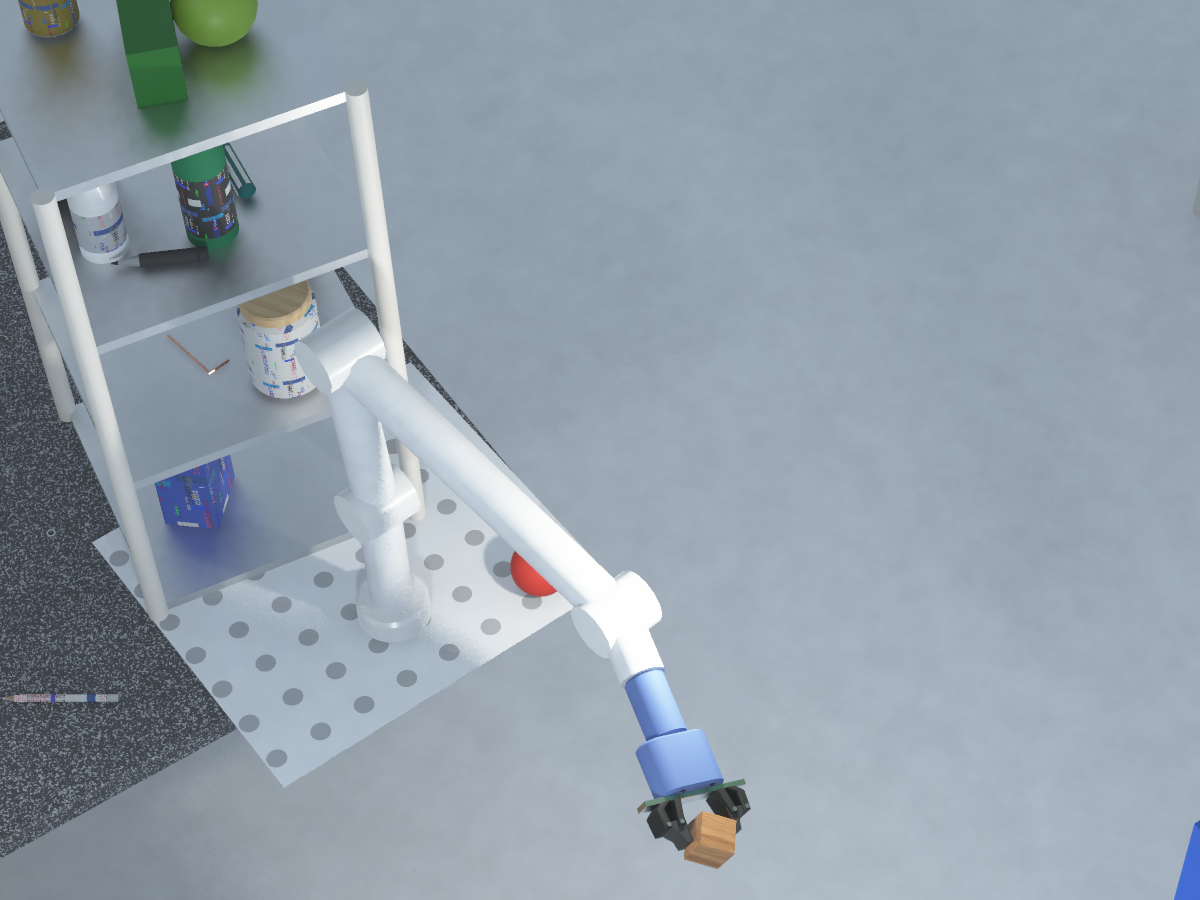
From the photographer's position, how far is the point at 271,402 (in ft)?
9.298

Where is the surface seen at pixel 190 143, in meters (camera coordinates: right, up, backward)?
(-0.375, 0.281, -2.473)

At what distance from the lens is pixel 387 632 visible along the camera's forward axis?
289.3 cm

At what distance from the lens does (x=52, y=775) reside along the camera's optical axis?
282.2cm

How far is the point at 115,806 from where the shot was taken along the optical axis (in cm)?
355.0

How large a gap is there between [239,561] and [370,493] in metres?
0.298

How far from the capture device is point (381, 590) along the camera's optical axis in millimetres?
2862

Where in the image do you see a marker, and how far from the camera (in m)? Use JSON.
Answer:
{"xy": [166, 257], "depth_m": 2.660}

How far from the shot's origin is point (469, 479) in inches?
102.63

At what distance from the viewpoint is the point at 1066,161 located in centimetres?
422.8

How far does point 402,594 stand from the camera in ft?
9.433

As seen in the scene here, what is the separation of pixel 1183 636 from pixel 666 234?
103.1 cm

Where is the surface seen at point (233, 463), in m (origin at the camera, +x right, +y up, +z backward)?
(-0.415, -0.015, -3.058)

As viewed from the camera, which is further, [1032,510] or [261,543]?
[1032,510]

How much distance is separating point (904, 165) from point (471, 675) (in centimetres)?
114.8

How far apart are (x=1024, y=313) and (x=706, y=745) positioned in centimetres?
162.1

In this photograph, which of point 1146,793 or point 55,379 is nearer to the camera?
point 55,379

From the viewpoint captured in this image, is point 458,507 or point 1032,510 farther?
point 1032,510
